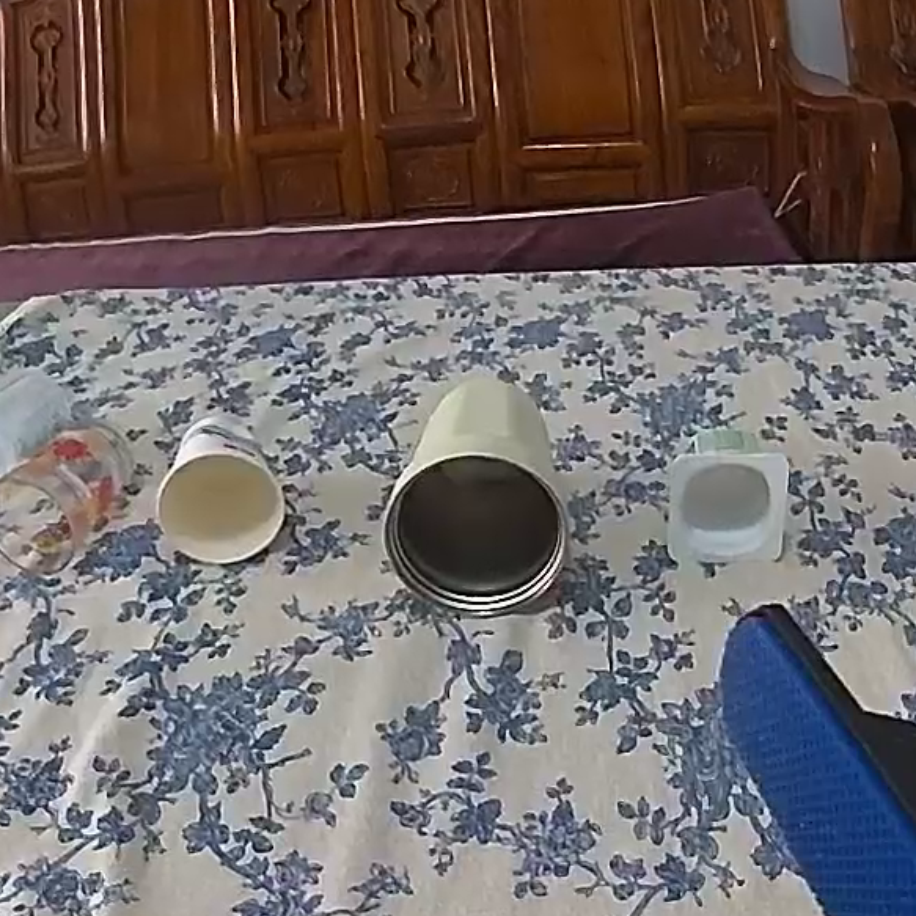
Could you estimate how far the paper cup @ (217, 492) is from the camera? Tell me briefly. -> The estimated depth of the paper cup @ (217, 492) from the camera is 54.5cm.
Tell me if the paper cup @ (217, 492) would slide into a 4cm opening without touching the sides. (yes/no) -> no
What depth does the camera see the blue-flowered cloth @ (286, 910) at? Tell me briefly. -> The blue-flowered cloth @ (286, 910) lies at roughly 32.7cm from the camera.
